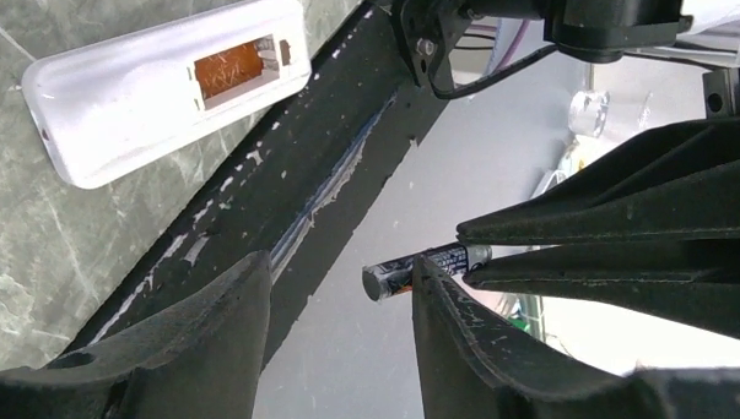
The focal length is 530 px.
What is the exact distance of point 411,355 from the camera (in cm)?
52.4

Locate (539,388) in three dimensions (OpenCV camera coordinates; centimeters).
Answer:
(1.8, 2.0, 5.8)

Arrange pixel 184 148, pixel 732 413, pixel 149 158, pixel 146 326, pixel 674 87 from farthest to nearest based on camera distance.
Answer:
pixel 674 87
pixel 184 148
pixel 149 158
pixel 146 326
pixel 732 413

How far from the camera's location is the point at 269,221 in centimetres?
30.4

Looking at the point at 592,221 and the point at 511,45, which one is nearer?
the point at 592,221

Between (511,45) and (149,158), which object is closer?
(149,158)

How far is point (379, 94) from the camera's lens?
0.359 meters

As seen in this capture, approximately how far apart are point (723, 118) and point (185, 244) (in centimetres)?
22.4

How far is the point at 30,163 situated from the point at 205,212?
0.086m

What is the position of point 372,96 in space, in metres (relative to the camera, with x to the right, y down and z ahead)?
(0.001, -0.076, 0.353)

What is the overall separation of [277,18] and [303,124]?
0.245 ft

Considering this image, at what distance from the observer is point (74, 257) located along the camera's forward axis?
215 mm

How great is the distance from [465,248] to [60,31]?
16.2cm

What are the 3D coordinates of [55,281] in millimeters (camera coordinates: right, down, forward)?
(-127, 29, 211)

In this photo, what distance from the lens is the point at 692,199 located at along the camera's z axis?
12.4 centimetres

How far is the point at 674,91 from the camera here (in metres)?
0.707

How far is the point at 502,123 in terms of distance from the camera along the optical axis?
55.8 cm

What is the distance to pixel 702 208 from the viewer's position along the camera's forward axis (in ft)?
0.403

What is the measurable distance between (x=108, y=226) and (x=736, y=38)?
2.183ft

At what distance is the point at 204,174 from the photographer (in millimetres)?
258

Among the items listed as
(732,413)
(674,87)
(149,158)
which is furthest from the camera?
(674,87)

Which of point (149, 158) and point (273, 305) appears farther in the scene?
point (273, 305)

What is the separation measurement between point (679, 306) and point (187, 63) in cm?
18.7
